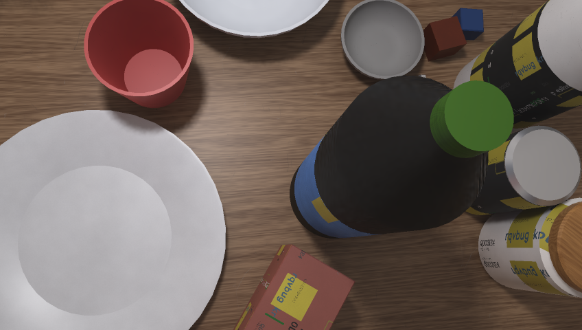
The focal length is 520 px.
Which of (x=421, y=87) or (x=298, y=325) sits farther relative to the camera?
(x=298, y=325)

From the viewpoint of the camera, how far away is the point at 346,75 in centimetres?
54.1

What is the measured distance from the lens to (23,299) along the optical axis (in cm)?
46.5

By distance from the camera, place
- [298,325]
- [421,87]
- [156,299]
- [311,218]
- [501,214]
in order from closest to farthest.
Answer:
[421,87] < [298,325] < [311,218] < [156,299] < [501,214]

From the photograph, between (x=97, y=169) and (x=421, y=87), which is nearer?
(x=421, y=87)

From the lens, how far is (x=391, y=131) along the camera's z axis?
253 mm

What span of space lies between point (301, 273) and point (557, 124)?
0.341 meters

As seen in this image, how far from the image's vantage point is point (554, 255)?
0.405 m

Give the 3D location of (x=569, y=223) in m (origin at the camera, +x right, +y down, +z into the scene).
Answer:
(0.216, 0.045, 0.403)

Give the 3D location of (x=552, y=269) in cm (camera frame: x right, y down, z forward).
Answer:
(20.8, 8.3, 41.3)

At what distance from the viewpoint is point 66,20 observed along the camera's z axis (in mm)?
517

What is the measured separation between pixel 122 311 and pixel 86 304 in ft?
0.108

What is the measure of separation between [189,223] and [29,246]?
0.145 metres

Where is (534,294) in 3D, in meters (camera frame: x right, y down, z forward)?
(0.247, 0.131, 0.527)

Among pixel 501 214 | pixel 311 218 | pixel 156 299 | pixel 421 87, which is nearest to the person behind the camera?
pixel 421 87

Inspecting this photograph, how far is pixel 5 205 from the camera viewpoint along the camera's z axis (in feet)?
1.554

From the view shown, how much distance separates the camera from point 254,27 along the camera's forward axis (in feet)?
1.707

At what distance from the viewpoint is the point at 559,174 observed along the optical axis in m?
0.419

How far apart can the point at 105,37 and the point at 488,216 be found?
0.409 metres

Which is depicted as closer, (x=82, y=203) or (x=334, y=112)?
(x=82, y=203)

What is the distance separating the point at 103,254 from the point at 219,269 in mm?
109

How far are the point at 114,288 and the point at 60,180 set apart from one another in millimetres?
113

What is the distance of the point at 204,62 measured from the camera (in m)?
0.526
